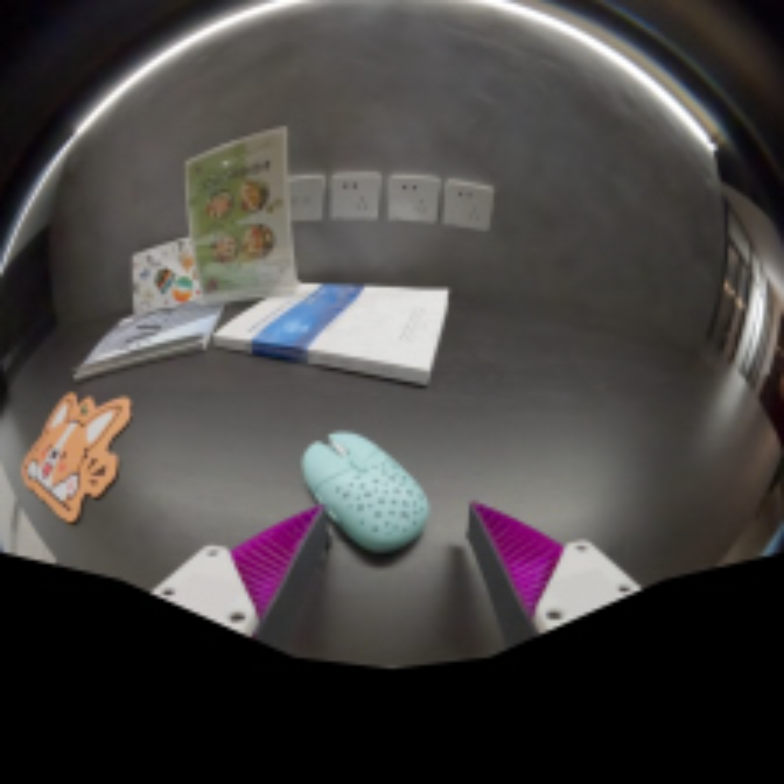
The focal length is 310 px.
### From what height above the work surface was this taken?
~0.194 metres

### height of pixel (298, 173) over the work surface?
~0.243 metres

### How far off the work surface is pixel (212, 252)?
~0.112 metres

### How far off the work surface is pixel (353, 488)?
~0.033 metres

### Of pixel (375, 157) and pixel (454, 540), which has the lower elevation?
pixel (454, 540)

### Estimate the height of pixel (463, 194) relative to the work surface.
~0.209 metres

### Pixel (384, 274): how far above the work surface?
~0.039 metres

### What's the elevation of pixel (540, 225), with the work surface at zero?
~0.179 metres

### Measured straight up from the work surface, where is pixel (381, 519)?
~0.029 metres

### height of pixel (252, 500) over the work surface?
~0.000 metres

